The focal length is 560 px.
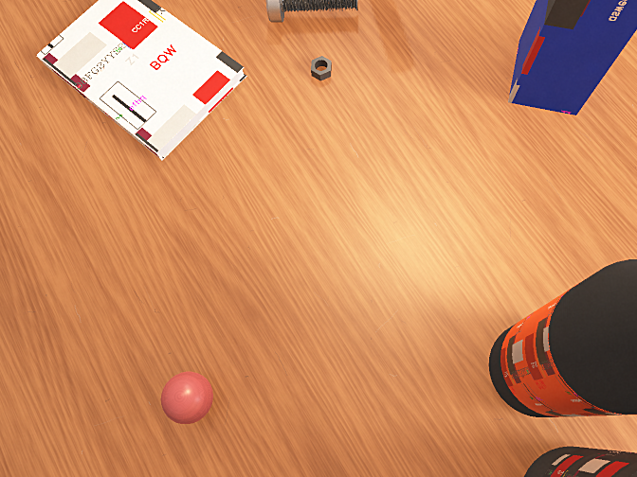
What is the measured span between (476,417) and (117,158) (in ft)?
1.30

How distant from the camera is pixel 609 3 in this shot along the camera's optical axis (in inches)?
15.15

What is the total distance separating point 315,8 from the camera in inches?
21.84

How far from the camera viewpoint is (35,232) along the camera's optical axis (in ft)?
1.69

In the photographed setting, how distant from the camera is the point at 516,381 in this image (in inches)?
15.00

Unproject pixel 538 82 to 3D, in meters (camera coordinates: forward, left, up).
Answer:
(0.484, -0.194, 0.137)

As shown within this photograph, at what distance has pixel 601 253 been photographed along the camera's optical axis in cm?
47.1

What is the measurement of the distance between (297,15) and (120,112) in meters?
0.20

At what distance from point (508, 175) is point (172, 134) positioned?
31.2 centimetres

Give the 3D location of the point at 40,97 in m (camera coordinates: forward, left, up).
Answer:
(0.561, 0.277, 0.141)

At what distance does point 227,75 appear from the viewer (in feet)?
1.76

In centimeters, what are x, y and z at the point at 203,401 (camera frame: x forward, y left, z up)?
(42.5, 8.8, -12.5)

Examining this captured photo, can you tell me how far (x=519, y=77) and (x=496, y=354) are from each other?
242mm

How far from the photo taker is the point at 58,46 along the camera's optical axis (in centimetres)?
56.0

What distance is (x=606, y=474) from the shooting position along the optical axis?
0.30 metres

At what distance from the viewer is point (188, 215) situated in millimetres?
509
